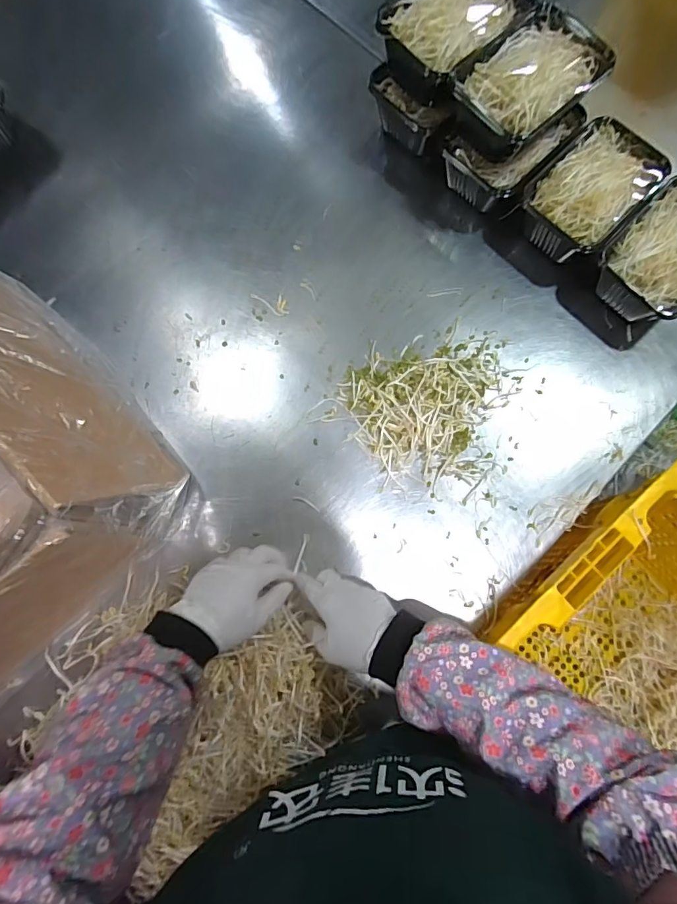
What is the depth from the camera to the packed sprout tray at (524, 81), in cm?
56.1
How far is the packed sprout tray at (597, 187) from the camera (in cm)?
61.4
